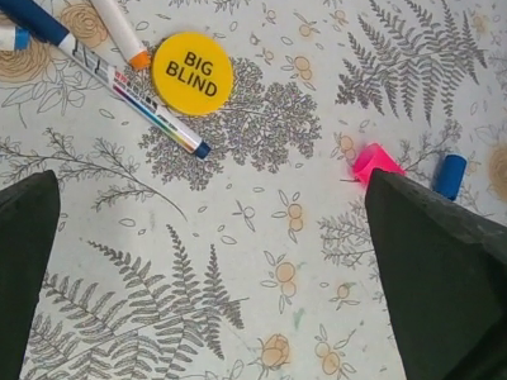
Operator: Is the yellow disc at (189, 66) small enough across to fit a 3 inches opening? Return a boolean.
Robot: true
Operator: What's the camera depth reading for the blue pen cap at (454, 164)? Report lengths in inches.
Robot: approx. 15.1 inches
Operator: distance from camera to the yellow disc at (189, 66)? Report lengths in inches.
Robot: approx. 12.5 inches
